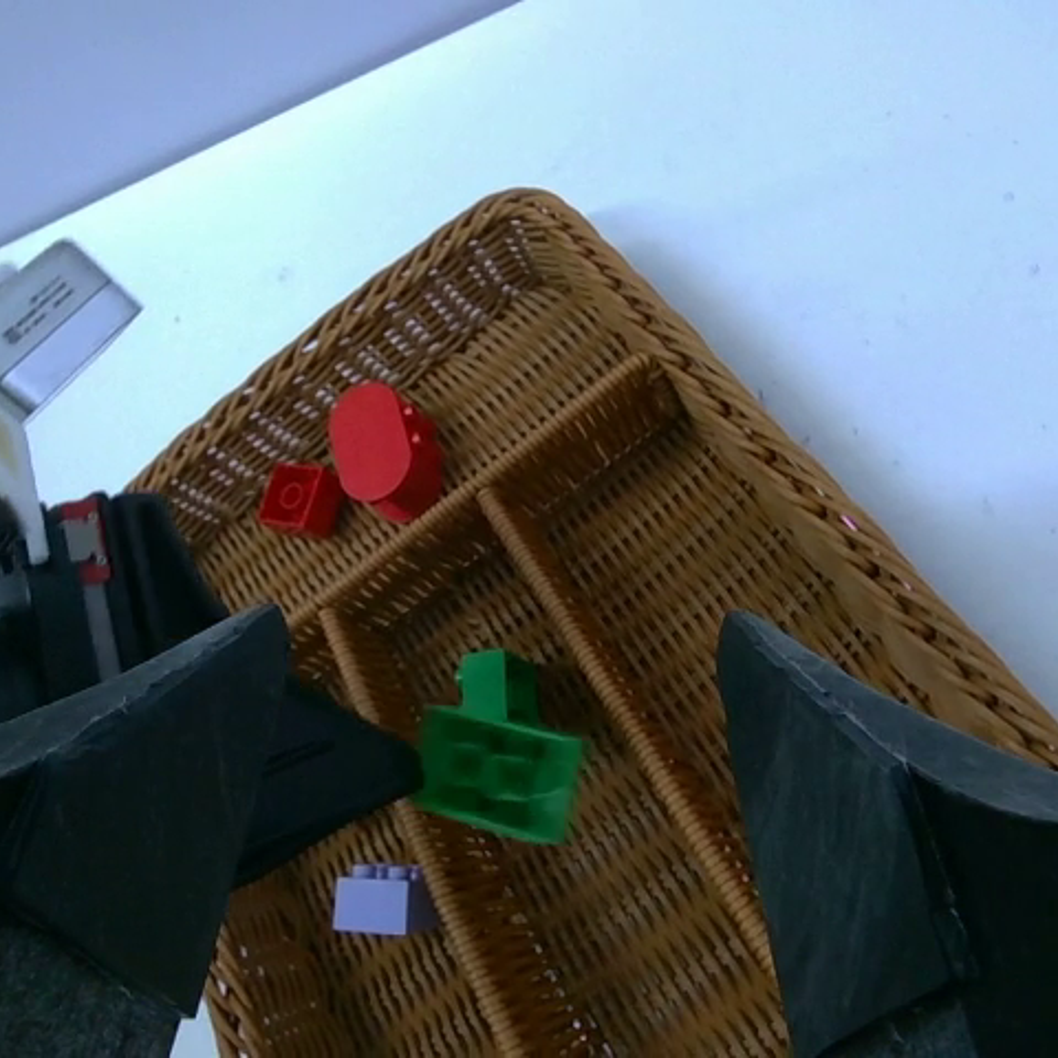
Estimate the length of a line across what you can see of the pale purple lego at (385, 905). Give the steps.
Real size ≈ 2.5 cm
Endpoints: (385, 865), (385, 933)
Apparent size = 933 - 865 = 68 px
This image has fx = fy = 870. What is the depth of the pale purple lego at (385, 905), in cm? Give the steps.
Depth = focal length · real size / apparent size = 870 · 2.5 / 68 = 32.0 cm
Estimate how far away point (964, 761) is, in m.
0.083
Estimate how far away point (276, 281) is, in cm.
53.2
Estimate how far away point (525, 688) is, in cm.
35.5
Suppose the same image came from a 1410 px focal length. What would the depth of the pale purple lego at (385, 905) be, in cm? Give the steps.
Depth = focal length · real size / apparent size = 1410 · 2.5 / 68 = 51.8 cm
